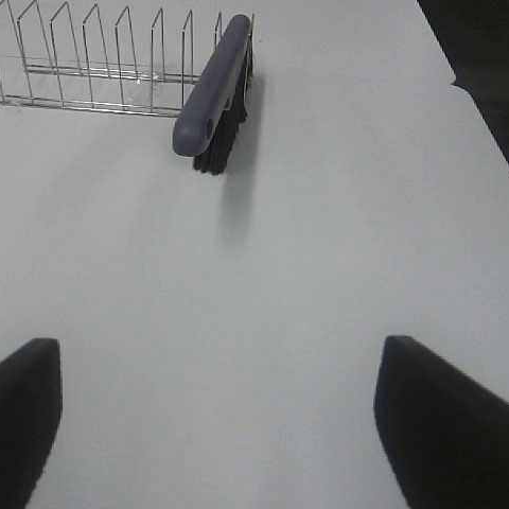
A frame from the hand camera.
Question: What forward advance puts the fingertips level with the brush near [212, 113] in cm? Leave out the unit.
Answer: 33.4

